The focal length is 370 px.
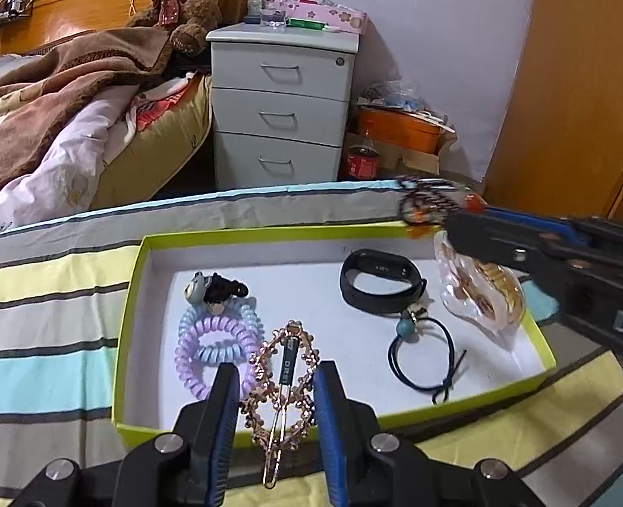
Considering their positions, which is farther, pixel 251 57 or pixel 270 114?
pixel 270 114

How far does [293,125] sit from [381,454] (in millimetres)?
1011

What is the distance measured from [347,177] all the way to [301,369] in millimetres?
1093

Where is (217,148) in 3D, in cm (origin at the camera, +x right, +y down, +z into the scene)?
(-28.1, -32.6, 106.6)

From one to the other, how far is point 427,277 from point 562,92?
3.035 ft

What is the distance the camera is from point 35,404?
6.58 inches

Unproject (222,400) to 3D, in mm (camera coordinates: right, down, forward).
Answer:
(-24, 40, 92)

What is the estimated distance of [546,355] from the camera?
0.708 ft

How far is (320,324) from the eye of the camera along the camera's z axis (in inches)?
9.85

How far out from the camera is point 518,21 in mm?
1028

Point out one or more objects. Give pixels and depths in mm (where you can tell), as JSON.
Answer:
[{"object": "striped cloth", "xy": [31, 334], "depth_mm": 204}, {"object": "teal bead", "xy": [406, 327], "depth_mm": 243}, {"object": "gold hair clip", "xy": [283, 393], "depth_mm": 119}, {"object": "orange box", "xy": [399, 125], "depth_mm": 1170}, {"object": "black fitness band", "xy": [378, 280]}, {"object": "wooden wardrobe", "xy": [595, 48]}]

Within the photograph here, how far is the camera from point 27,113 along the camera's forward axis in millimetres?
643

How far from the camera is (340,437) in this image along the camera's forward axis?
0.261 feet

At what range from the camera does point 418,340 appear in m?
0.25

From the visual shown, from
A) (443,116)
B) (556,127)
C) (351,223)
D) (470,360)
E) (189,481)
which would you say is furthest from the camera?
(443,116)

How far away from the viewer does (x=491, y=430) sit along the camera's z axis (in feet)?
0.66

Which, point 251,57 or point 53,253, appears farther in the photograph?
point 251,57

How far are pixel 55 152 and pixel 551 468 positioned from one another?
29.98 inches
